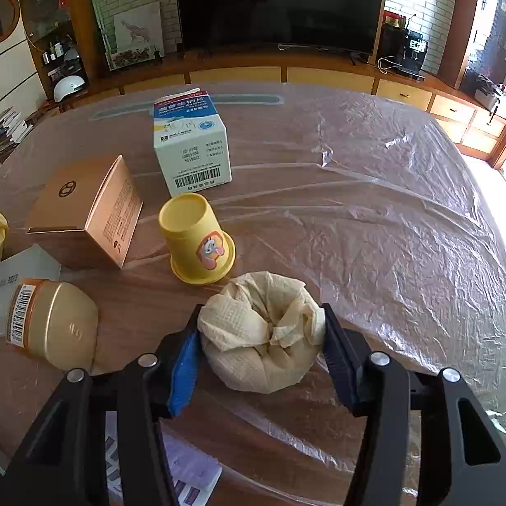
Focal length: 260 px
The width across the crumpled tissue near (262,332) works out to 53 millimetres.
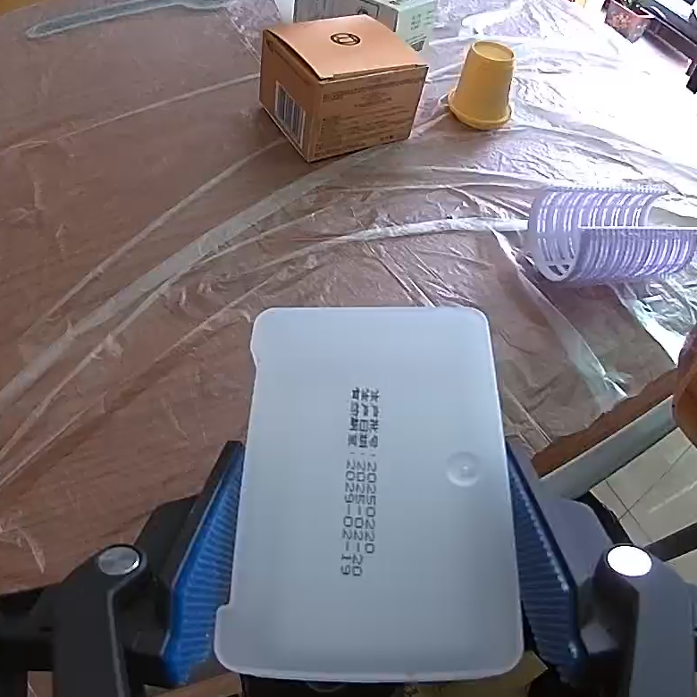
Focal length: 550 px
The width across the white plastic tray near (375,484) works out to 51 millimetres.
